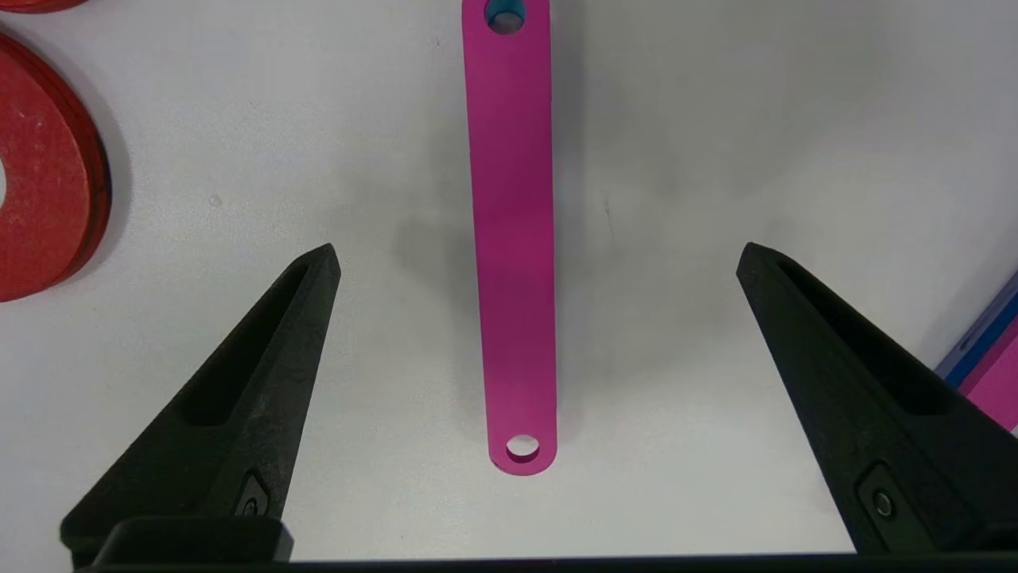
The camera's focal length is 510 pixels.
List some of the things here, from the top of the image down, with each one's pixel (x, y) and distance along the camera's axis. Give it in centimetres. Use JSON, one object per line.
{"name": "magenta flat bar", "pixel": [508, 76], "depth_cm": 11.6}
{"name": "red ring", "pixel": [54, 212], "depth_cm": 13.0}

